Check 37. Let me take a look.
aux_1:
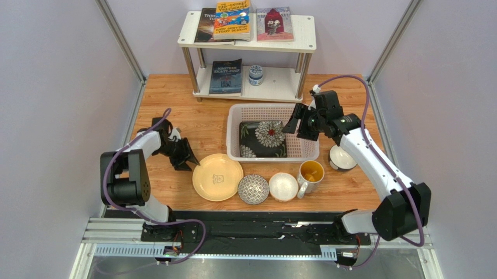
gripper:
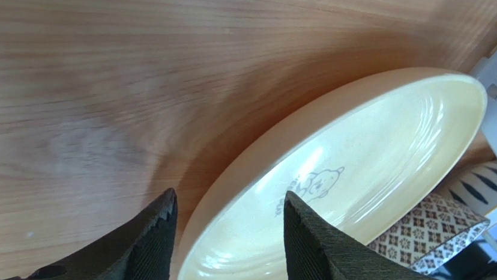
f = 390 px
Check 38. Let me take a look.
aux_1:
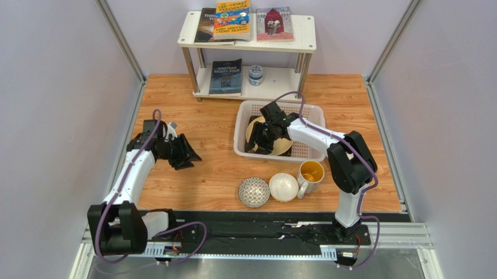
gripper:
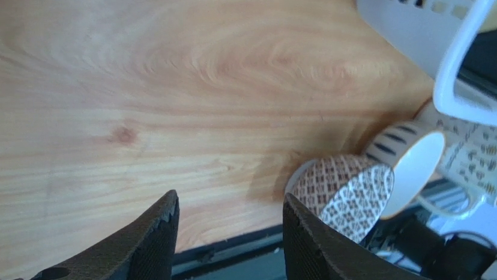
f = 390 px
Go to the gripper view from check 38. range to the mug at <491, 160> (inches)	15.8
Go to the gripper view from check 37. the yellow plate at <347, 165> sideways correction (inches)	right by 2.6
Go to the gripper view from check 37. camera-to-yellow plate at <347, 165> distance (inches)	8.8
